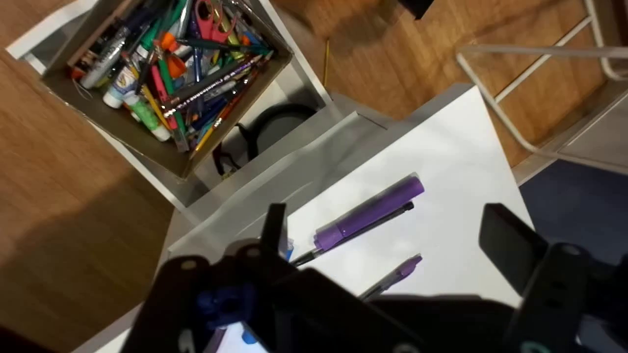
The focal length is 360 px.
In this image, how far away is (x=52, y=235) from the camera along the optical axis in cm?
104.1

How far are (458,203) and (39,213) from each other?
1.121m

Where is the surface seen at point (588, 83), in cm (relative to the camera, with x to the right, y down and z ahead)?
(97.1, -34.0, 128.2)

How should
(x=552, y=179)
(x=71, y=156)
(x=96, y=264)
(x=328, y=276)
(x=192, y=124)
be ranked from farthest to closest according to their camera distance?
(x=552, y=179), (x=96, y=264), (x=71, y=156), (x=192, y=124), (x=328, y=276)

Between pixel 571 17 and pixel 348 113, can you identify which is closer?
pixel 348 113

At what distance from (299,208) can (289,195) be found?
51mm

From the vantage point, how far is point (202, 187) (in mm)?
702

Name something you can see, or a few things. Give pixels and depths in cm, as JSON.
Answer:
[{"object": "purple highlighter", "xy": [370, 211], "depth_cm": 35.6}]

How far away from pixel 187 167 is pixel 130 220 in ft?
2.158

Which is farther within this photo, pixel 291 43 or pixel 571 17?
pixel 571 17

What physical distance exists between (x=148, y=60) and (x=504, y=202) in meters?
0.473

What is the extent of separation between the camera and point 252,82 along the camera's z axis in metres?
0.534

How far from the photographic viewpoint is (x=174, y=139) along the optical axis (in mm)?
547

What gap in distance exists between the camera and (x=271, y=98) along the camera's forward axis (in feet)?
2.302

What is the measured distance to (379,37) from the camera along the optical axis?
103.4 centimetres

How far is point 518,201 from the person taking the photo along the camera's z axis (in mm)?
399

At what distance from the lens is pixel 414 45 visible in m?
1.063

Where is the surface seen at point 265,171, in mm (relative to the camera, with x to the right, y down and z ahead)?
(-78, -11, 551)
